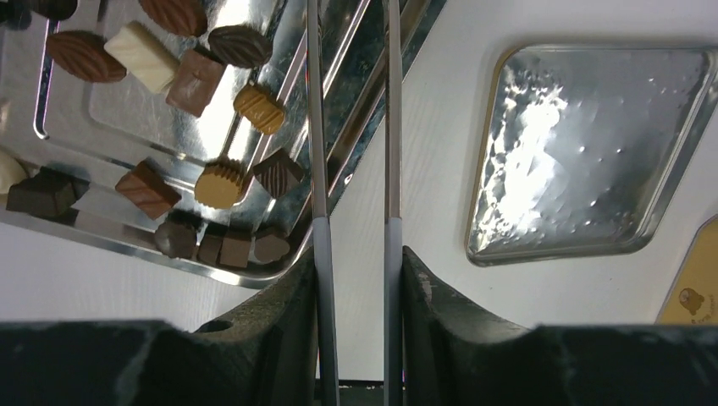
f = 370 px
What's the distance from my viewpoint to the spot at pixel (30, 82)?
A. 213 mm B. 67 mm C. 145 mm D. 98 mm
A
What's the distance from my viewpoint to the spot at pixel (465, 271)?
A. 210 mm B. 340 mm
B
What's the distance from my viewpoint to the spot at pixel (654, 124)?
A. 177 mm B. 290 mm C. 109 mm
B
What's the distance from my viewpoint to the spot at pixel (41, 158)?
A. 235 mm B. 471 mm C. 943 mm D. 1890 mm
A
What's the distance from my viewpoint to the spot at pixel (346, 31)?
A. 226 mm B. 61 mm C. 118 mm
A
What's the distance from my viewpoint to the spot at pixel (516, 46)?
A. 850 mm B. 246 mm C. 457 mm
B
